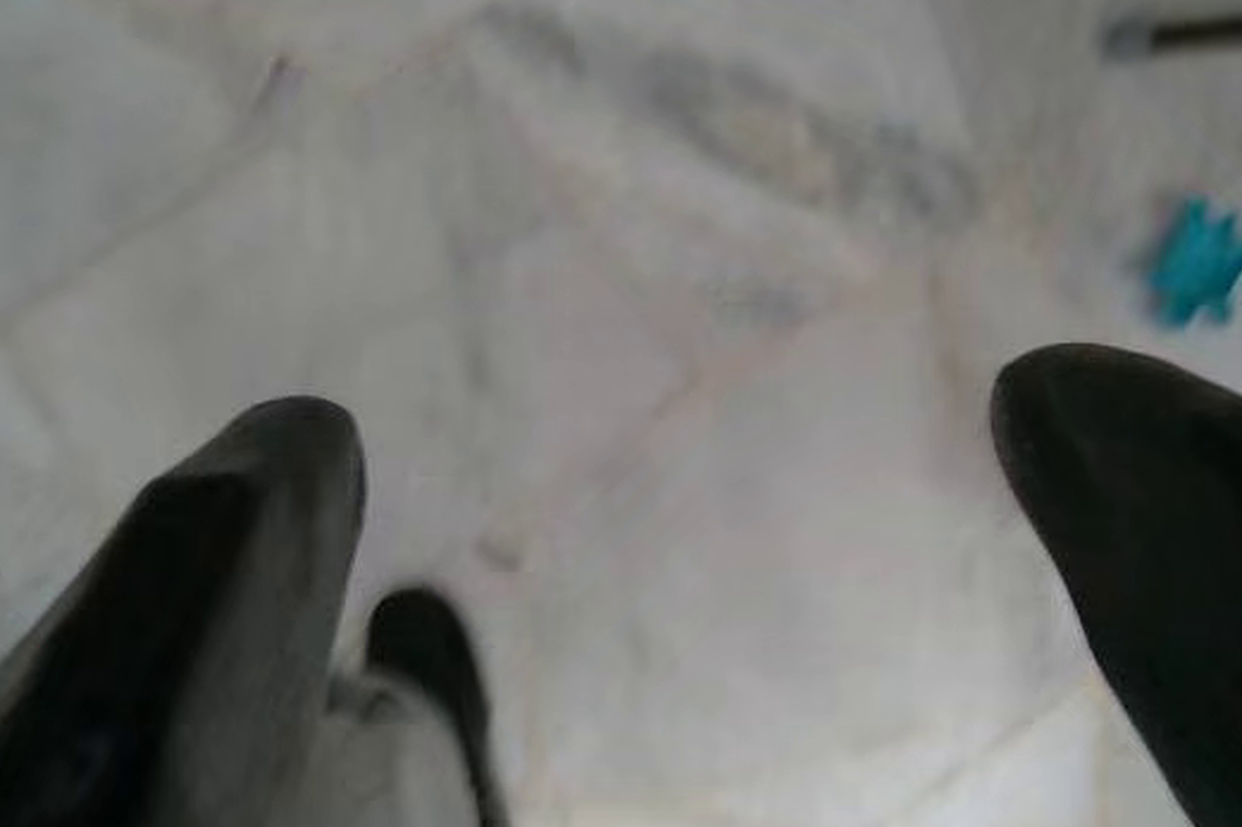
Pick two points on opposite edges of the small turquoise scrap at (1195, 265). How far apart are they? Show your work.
Actual size ≈ 5.5 cm
Endpoints: (1162, 249), (1234, 285)
Size in the image = √((1234 - 1162)² + (285 - 249)²) = 80 px
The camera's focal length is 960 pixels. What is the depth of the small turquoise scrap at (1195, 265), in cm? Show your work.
Depth = focal length × actual size / size in the image = 960 × 5.5 / 80 = 66.0 cm
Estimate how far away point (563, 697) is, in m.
0.64
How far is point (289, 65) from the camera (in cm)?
68.7
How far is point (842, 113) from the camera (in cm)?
68.7
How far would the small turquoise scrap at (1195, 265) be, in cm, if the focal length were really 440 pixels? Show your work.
Depth = focal length × actual size / size in the image = 440 × 5.5 / 80 = 30.2 cm
